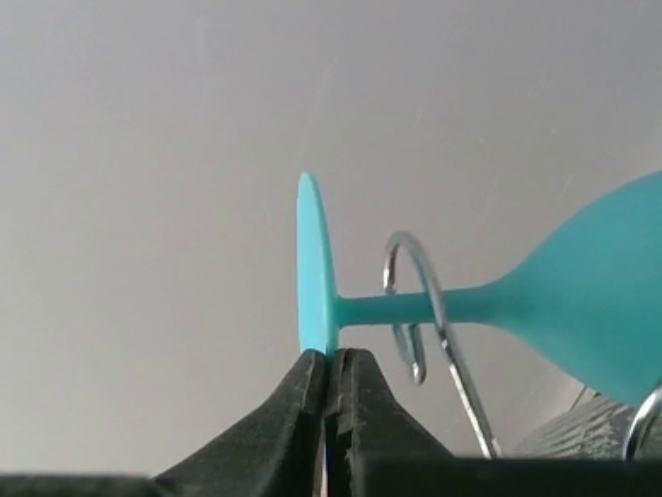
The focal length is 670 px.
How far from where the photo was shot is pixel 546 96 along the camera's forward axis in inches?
17.75

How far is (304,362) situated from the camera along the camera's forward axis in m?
0.131

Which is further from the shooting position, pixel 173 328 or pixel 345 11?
pixel 173 328

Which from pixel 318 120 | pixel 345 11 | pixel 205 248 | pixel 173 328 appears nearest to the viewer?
pixel 345 11

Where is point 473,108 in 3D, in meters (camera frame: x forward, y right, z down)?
(0.446, 0.095, -0.092)

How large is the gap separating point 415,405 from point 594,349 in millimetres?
468

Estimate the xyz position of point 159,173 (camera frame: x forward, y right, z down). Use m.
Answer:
(0.429, -0.107, -0.046)

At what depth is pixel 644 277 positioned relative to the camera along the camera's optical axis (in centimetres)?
17.0

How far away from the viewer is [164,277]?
478 millimetres

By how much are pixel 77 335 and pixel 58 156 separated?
5.73 inches

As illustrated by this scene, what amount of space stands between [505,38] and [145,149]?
23.2 centimetres

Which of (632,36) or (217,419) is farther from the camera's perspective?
(217,419)

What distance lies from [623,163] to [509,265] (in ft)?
0.384

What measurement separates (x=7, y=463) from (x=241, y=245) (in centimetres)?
28.3

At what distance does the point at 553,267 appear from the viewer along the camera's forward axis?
183mm

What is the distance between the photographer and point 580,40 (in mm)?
430

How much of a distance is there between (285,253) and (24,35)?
0.211 meters

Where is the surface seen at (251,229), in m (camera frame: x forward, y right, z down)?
(0.469, -0.054, -0.012)

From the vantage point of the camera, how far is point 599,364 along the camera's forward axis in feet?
0.575

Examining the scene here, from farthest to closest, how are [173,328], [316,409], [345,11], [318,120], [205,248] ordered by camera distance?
1. [173,328]
2. [205,248]
3. [318,120]
4. [345,11]
5. [316,409]

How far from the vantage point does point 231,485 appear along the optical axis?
7.2cm

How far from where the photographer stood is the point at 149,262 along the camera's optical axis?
0.467 m
